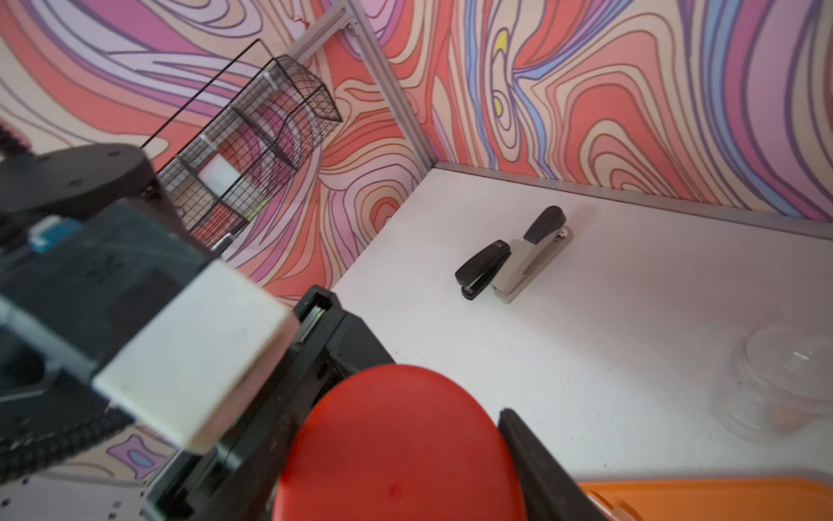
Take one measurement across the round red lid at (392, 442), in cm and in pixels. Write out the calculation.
Actual span ≈ 5.7 cm
Edge pixels: (293, 442), (504, 442)
Span in pixels = 504 − 293 = 211 px
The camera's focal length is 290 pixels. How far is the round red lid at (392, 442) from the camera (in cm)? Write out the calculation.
Depth = focal length × actual span / span in pixels = 290 × 5.7 / 211 = 7.8 cm
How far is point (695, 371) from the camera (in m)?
0.31
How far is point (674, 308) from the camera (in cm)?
34.6
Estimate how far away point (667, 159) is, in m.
0.41
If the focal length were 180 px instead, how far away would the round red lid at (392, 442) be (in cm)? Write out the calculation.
Depth = focal length × actual span / span in pixels = 180 × 5.7 / 211 = 4.9 cm
